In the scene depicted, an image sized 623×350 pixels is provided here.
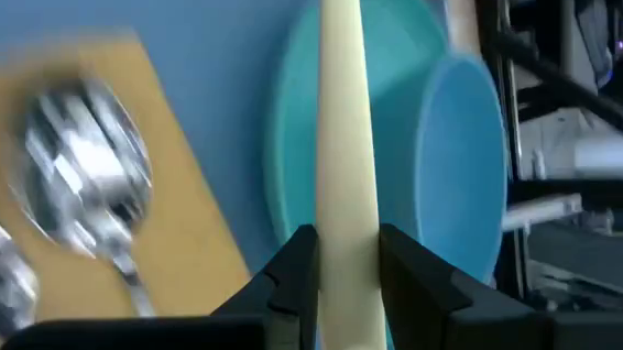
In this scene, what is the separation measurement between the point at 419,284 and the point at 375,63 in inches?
9.62

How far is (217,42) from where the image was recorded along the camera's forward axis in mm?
193

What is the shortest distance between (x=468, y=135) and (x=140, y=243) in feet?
0.759

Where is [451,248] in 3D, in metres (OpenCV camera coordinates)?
(0.106, 0.055, 0.269)

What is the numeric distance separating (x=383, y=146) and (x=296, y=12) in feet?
0.372

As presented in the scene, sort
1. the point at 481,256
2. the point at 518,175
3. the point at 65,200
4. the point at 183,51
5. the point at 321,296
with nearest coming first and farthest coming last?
the point at 321,296
the point at 65,200
the point at 183,51
the point at 481,256
the point at 518,175

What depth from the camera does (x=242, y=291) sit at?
6.7 centimetres

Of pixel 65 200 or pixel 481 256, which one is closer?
pixel 65 200

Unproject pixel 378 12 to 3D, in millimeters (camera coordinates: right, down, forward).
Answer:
(51, -124, 271)

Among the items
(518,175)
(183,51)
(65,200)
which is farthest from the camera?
(518,175)

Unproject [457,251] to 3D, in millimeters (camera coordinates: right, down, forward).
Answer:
(110, 58, 268)

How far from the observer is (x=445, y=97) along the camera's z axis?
25.1cm

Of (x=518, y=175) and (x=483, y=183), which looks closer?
(x=483, y=183)

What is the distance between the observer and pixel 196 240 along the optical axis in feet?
0.598

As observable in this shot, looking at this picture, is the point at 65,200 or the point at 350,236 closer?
the point at 350,236

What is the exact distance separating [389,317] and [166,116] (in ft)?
0.448

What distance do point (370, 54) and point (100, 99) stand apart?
200mm

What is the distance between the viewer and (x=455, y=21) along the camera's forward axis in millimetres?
397

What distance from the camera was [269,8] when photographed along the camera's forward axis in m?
0.221

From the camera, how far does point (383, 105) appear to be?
8.59 inches

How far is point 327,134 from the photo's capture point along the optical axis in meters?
0.108

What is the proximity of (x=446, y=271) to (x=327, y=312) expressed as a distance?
37 millimetres

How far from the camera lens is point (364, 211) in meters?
0.100
